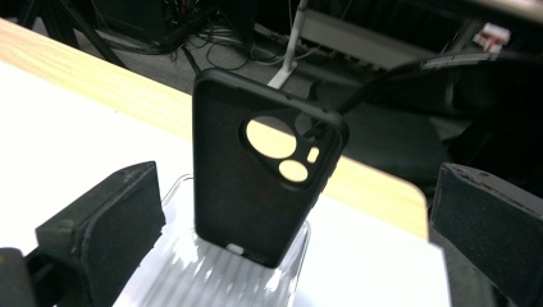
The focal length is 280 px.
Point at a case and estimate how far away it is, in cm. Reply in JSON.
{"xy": [254, 201], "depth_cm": 18.2}
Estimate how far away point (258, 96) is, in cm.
12.7
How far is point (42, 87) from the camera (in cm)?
33.3
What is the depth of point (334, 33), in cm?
142.3
